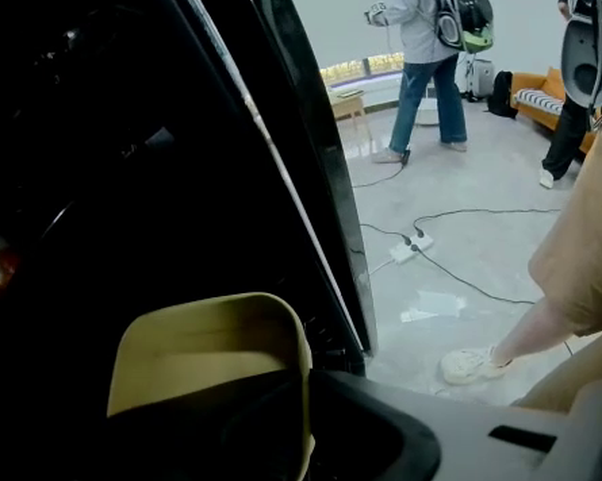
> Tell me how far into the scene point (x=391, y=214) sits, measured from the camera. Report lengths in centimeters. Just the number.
136.7
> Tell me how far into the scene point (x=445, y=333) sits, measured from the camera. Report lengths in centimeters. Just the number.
74.4
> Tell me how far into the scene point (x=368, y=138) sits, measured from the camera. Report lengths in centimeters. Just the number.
231.8
